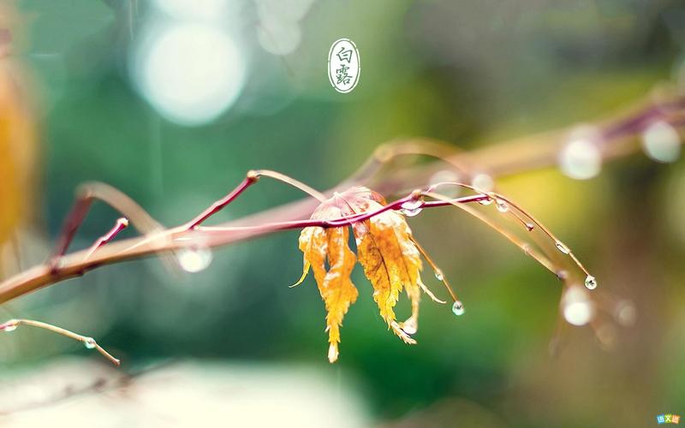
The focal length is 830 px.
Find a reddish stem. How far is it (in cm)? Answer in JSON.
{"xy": [355, 216], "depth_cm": 23.3}
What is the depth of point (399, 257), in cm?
23.3
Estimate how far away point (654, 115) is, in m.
0.24
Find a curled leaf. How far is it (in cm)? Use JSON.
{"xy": [373, 257], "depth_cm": 23.5}
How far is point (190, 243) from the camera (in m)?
0.24
